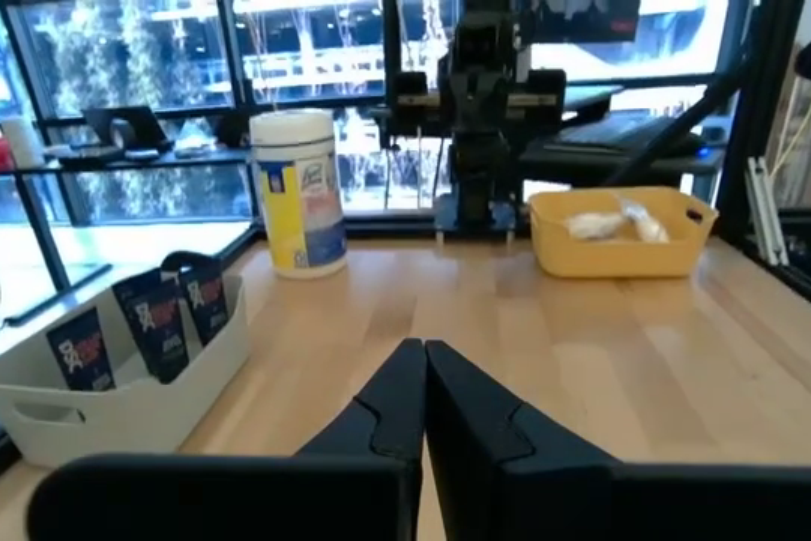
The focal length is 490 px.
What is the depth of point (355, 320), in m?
0.548
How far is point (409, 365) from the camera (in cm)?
9.0
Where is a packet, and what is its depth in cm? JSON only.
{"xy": [75, 338], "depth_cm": 36.5}
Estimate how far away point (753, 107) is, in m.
0.626
